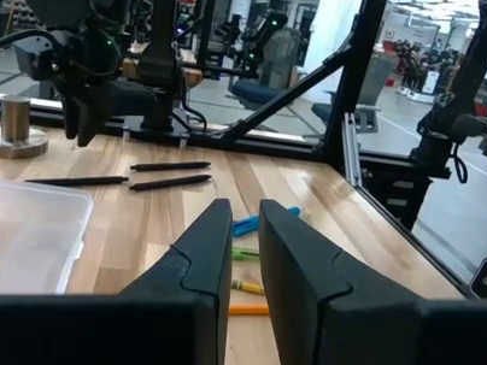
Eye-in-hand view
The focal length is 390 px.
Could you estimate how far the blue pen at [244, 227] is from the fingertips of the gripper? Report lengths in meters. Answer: 0.39m
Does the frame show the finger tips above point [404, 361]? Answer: yes
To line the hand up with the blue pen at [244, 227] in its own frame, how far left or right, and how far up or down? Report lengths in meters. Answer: 0.03m right / 0.20m down
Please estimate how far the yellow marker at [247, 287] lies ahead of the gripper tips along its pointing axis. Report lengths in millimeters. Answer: 221mm
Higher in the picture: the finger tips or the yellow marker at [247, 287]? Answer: the finger tips
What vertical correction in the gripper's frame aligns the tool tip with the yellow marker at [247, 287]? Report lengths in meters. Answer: 0.20m down
